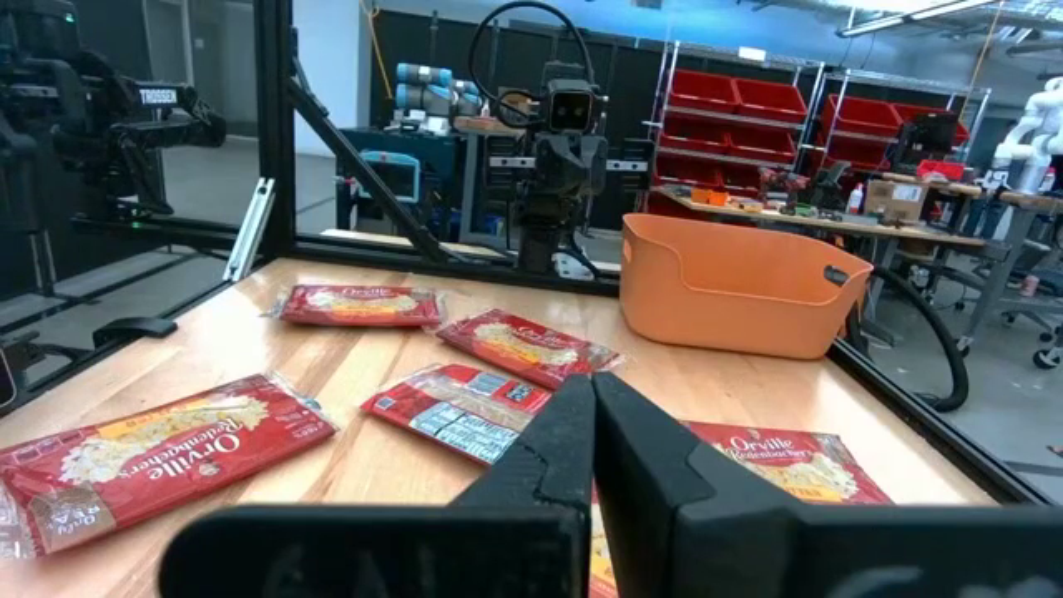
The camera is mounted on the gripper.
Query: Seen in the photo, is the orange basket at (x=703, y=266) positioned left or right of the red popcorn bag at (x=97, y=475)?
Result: right
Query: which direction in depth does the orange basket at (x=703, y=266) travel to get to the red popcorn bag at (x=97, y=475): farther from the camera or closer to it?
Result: closer
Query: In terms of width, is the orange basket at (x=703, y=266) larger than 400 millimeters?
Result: nope
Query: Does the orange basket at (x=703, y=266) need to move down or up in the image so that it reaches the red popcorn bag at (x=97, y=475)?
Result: down
